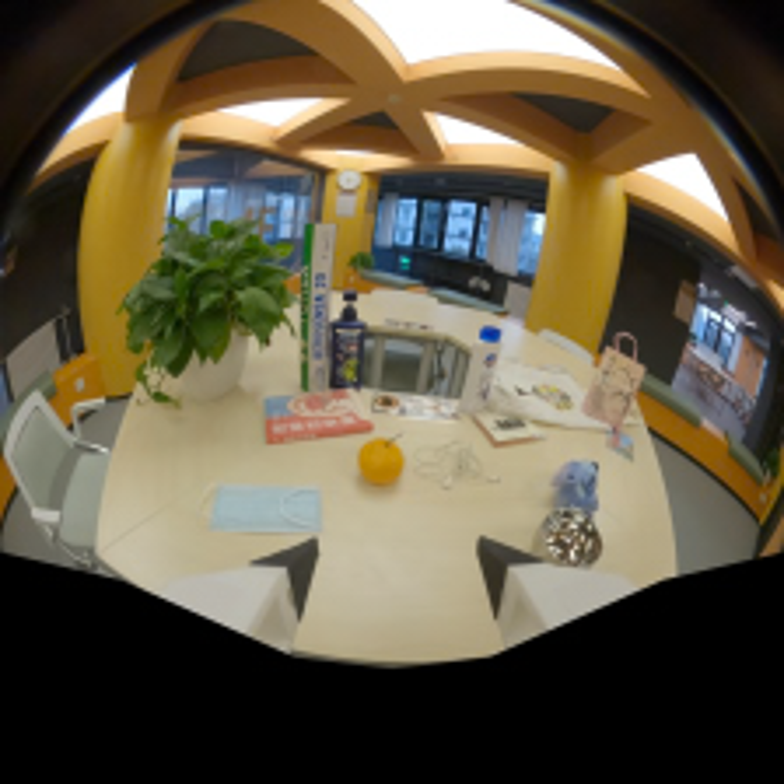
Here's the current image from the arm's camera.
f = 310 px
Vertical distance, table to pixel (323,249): 32.7 cm
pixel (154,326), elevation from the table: 22.2 cm
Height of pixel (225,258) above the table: 32.2 cm
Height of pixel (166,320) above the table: 23.2 cm
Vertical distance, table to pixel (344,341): 13.0 cm
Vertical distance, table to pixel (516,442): 0.0 cm
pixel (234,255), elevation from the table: 32.5 cm
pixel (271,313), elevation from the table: 22.7 cm
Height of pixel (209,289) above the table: 27.3 cm
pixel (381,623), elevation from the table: 0.0 cm
